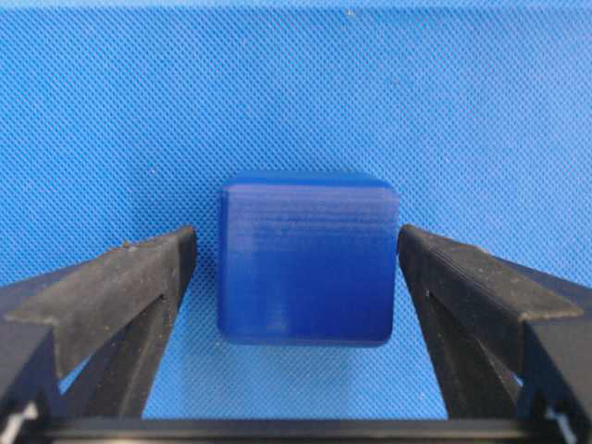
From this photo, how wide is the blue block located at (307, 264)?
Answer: About 1.6 in.
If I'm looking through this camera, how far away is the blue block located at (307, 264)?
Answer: About 5.4 in.
